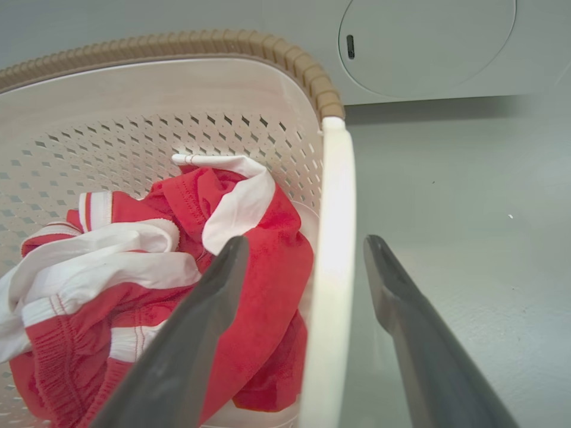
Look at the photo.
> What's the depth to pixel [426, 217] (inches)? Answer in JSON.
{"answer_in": 8.6}
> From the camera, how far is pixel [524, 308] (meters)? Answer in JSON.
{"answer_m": 0.173}
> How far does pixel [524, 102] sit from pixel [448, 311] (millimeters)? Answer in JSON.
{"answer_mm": 188}
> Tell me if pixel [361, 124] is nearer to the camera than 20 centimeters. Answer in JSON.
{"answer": false}
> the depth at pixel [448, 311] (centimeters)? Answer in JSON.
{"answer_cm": 18.8}
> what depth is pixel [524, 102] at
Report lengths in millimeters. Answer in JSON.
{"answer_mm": 231}
